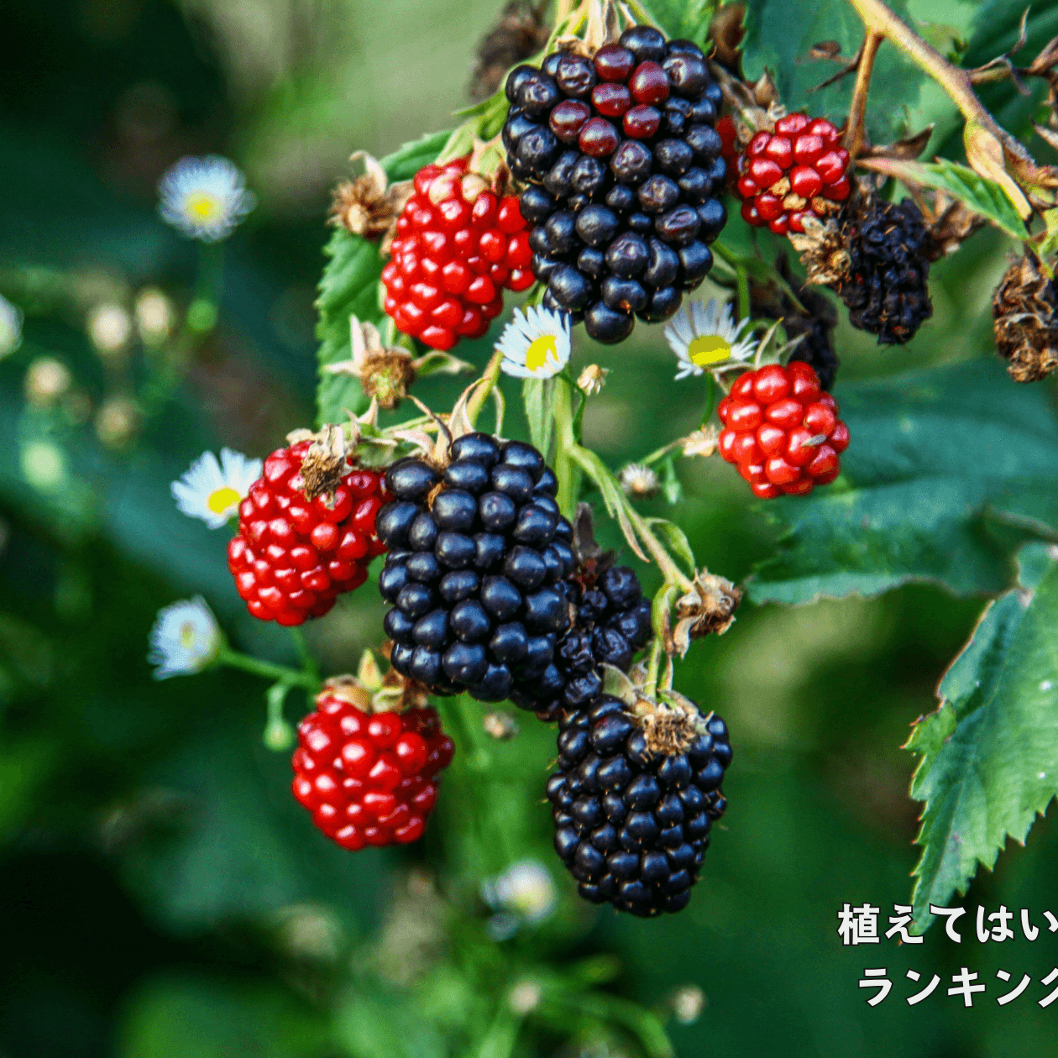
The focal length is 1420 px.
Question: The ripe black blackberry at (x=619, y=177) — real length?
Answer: About 23 millimeters.

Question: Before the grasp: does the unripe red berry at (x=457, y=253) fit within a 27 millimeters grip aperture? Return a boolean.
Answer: True

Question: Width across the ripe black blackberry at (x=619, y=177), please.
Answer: About 17 millimeters.

